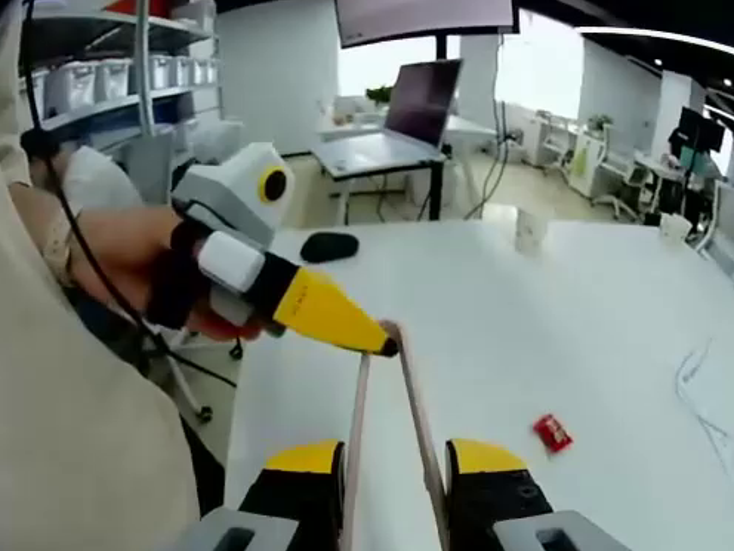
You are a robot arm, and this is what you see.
Query: What's the depth of pixel (571, 61) in this frame? Roughly is fine.
Result: 3.4 metres
Query: Find the depth of the white table located at (613, 329). Roughly is fine.
Result: 0.4 metres
Query: does the camera sit more than 7 metres from pixel (305, 95)
Result: No
Query: Give me the range from the camera to pixel (654, 214). Roughly is fine.
Result: 2.4 metres
Query: In this picture, how far from the camera is pixel (509, 101)? Roughly is fine.
Result: 3.9 metres
Query: Compare the depth of pixel (213, 94) and pixel (536, 218). Which is farther?
Result: Pixel (213, 94)
